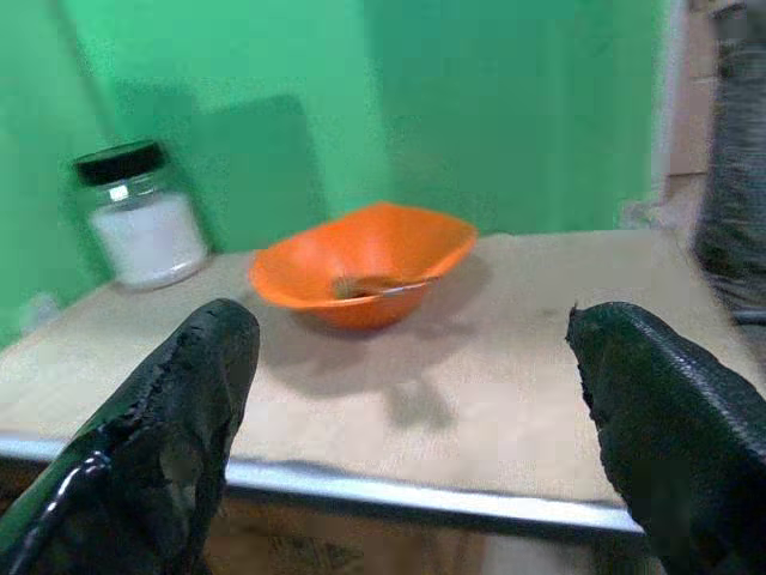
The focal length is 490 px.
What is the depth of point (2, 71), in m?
0.491
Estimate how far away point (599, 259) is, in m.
0.429
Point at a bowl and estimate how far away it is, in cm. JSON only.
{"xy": [408, 244], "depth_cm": 45.1}
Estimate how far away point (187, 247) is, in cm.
56.3
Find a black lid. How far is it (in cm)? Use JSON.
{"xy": [137, 158], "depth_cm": 50.4}
